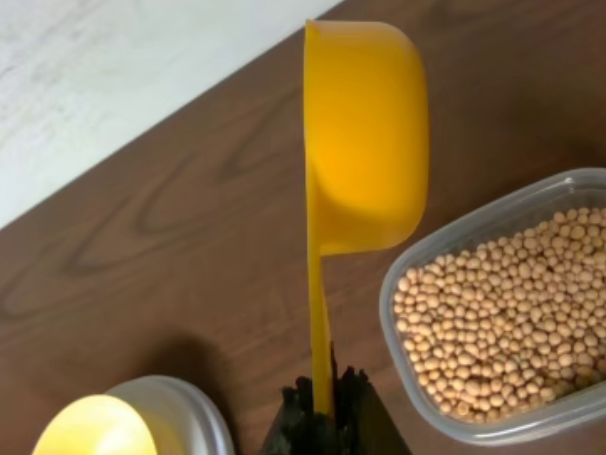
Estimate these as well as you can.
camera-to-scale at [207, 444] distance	38.0 centimetres
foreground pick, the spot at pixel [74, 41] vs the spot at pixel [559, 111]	The spot at pixel [559, 111]
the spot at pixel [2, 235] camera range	63.3 centimetres
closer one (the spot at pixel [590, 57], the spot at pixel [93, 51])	The spot at pixel [590, 57]
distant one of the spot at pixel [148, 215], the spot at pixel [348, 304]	The spot at pixel [148, 215]
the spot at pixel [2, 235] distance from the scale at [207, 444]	40.3 centimetres
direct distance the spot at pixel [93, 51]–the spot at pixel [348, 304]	31.8 centimetres
